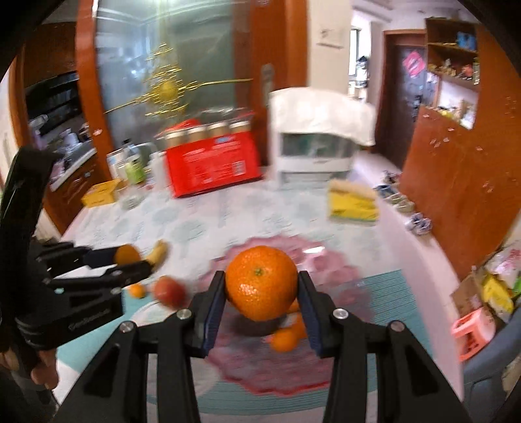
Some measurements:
Pushing it toward the image centre, which direction does the yellow box near (100, 194) go: left or right? Answer: Right
Would a gripper starting at the right edge of the image have more or less risk of hitting the yellow box near (100, 194) than one at the left edge? Answer: Less
